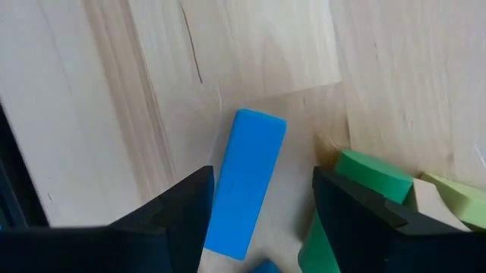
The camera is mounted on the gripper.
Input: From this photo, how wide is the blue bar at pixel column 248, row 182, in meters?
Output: That'd be about 0.024 meters.
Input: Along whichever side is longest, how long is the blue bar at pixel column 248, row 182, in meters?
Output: I'd guess 0.076 meters.
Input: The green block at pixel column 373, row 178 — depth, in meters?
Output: Looks like 0.102 meters.
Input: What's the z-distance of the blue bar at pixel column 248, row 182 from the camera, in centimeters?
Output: Maybe 11.9 centimeters.
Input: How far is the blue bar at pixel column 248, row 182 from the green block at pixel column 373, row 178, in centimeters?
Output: Estimated: 5.4 centimeters.
